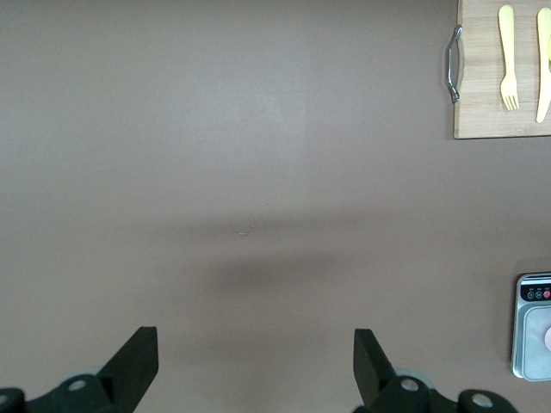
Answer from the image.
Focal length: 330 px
### Which has the lower depth value, the spot at pixel [121, 74] or the spot at pixel [168, 398]?
The spot at pixel [121, 74]

### For this image, is the spot at pixel [521, 75] less than 1000 millimetres away from the camera? Reply YES or NO.
YES

### Is the spot at pixel [183, 120] in excess of 200 millimetres from the lens? Reply YES or NO.
YES

### Report the depth value at the spot at pixel [246, 231]. Use millimetres. Roughly is fine.
577 millimetres

### In this image, is the spot at pixel [263, 253] over 800 millimetres away from the camera? Reply YES or NO.
NO

### The spot at pixel [521, 75] is how far from the spot at pixel [183, 120], in millimetres? Roughly is fine.
560 millimetres

